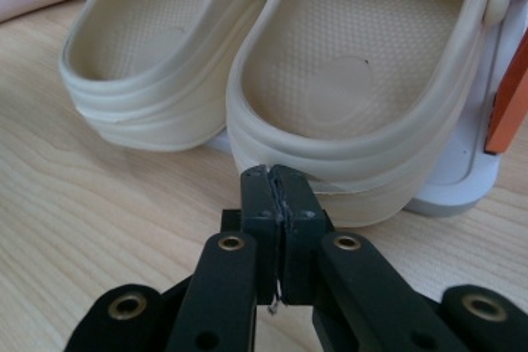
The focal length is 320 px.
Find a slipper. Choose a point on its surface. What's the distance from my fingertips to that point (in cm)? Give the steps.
Where the fingertips would meet: at (269, 194), depth ≈ 11.2 cm
Slipper: at (354, 72), depth ≈ 13.4 cm
Ahead = object depth − fingertip depth = 13.4 − 11.2 = 2.2 cm
Right of the fingertips ≈ 3.8 cm
Down from the fingertips ≈ -5.0 cm
Straight-line distance = √(ahead² + right² + down²) = √(2.2² + 3.8² + (-5.0)²) = 6.7 cm
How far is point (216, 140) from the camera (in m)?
0.175
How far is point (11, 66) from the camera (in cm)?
26.9
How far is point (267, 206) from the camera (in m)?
0.080
